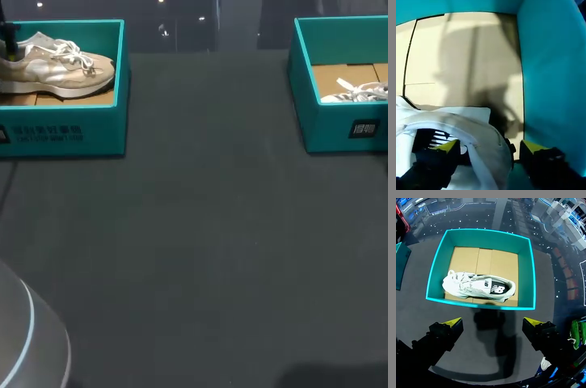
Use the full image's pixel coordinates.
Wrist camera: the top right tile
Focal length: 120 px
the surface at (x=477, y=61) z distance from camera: 18.2cm.
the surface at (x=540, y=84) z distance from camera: 13.3cm.
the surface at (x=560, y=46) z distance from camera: 8.9cm.
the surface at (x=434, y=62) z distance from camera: 17.5cm.
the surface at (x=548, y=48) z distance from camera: 11.0cm.
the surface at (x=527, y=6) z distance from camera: 14.2cm.
